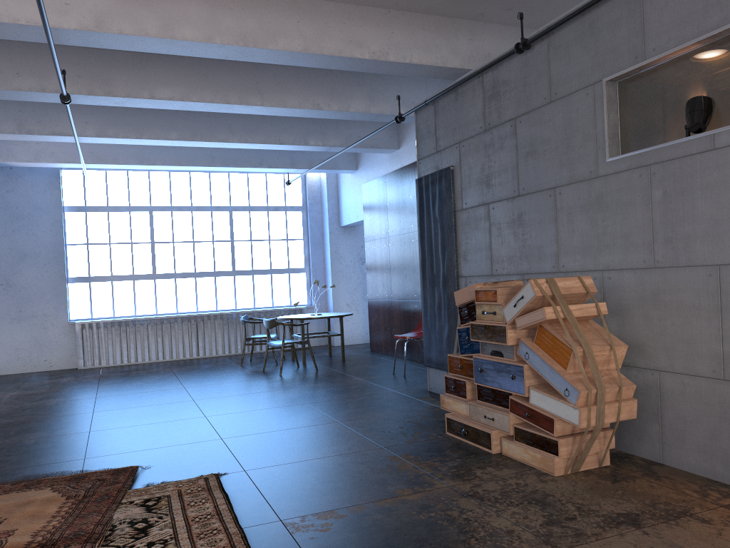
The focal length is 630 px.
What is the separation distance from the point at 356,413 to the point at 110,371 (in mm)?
6348

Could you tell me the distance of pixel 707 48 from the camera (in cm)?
393

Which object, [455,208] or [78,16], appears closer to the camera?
[78,16]

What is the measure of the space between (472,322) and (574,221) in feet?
3.71

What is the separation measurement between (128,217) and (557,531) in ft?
36.0

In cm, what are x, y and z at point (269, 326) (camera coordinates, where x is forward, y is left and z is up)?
(956, 185, -58)

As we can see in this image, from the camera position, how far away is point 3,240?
11192 millimetres

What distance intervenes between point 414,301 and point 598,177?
220 inches

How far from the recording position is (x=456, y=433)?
17.2 ft

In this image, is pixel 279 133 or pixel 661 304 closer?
pixel 661 304

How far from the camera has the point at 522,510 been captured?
3.58 meters

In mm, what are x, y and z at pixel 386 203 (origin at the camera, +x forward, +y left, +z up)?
(10919, 103, 1453)

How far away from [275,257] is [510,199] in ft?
27.2

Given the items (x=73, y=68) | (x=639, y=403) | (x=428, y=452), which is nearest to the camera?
(x=639, y=403)

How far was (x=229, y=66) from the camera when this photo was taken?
7.32 m

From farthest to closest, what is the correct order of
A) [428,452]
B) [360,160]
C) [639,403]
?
[360,160] → [428,452] → [639,403]

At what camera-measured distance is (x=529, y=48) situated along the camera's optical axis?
17.4ft

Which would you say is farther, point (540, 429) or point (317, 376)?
point (317, 376)

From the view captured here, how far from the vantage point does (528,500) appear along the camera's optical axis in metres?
3.73

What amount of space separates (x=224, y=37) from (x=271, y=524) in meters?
4.10

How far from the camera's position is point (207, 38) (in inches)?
215

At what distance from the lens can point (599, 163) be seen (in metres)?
4.70

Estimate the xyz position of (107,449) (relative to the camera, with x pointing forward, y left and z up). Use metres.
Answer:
(5.45, 2.45, -1.40)
